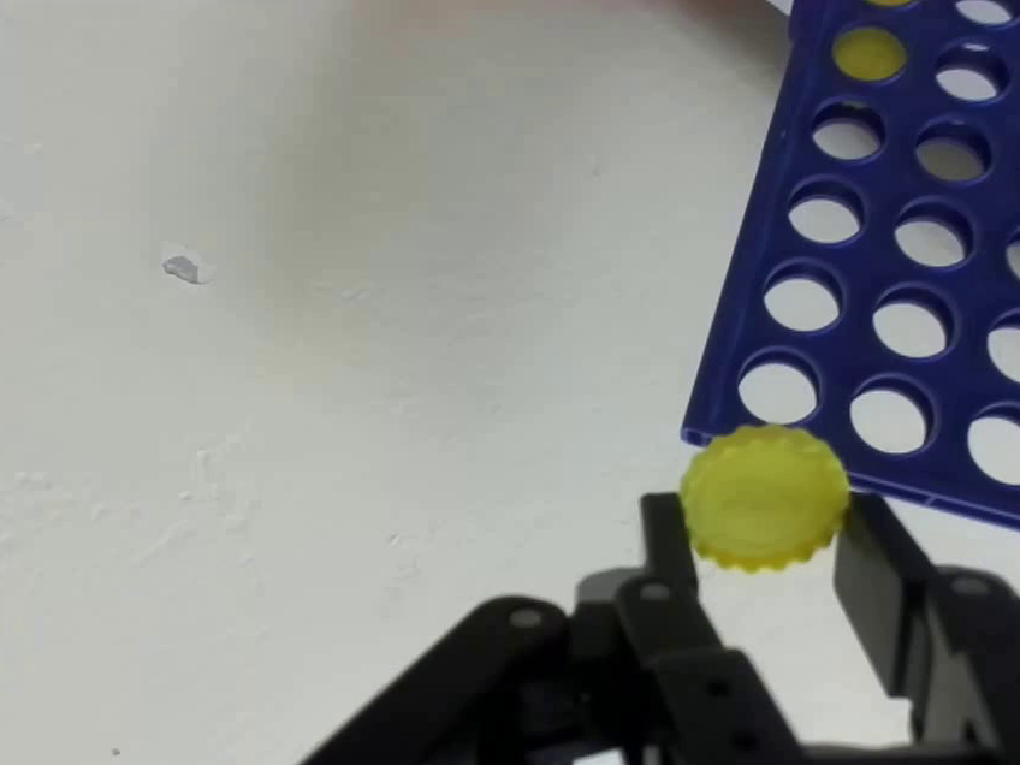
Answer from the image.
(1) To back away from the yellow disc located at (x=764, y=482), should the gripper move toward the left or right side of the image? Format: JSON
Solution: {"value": "left"}
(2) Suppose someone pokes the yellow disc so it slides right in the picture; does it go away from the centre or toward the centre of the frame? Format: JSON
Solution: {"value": "away from the centre"}
